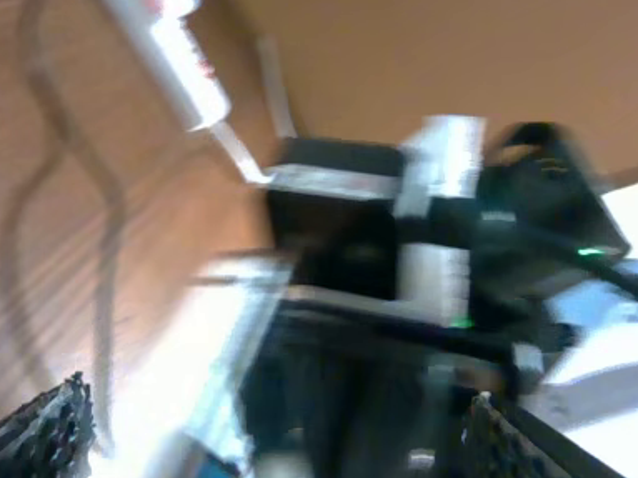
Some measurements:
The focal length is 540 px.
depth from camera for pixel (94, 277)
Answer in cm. 33.2 cm
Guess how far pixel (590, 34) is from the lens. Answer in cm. 77.8 cm
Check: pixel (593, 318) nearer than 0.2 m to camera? No
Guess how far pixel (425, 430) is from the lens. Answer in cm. 14.9 cm
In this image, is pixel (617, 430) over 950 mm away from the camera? No
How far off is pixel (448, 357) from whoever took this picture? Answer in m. 0.171 m
